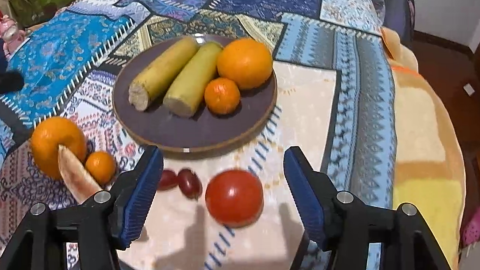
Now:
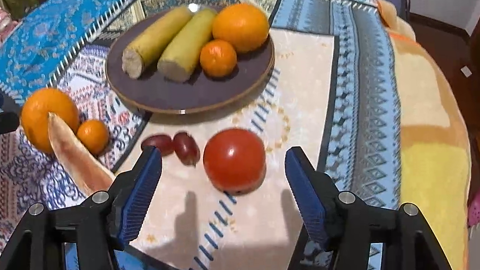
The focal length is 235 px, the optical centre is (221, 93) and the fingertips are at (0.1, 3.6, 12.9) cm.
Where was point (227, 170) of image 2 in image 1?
[227, 208]
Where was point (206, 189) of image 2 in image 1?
[206, 221]
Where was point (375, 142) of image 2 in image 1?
[369, 180]
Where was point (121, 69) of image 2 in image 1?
[127, 101]
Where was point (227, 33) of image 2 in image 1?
[232, 71]
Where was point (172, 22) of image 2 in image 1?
[178, 54]
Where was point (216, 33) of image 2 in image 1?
[221, 70]
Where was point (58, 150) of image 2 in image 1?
[68, 180]
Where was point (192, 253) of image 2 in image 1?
out of view
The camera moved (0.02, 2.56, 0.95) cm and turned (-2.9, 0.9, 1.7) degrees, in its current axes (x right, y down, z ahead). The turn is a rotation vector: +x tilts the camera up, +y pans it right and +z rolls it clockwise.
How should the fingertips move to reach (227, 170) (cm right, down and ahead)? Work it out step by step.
Match in image 1: (227, 208)
Lens distortion: too large to triangulate
Estimated depth ≈ 15.8 cm
Right of the camera = (x - centre x) × depth / focal length = (227 - 221) × 15.8 / 235 = 0.4 cm
Down from the camera = (y - centre y) × depth / focal length = (170 - 93) × 15.8 / 235 = 5.2 cm
From the fingertips = (right, down, depth) - fingertips = (0.4, 5.2, 15.8) - (0.1, 3.6, 12.9) = (0.3, 1.6, 2.9) cm
Between the fingers? no
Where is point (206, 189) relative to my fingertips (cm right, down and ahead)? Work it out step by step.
Match in image 1: (206, 221)
Lens distortion: too large to triangulate
Estimated depth ≈ 17.8 cm
Right of the camera ≈ -1.3 cm
Down from the camera ≈ 7.7 cm
From the fingertips = (right, down, depth) - fingertips = (-1.3, 7.7, 17.8) - (0.1, 3.6, 12.9) = (-1.4, 4.1, 4.9) cm
Between the fingers? no
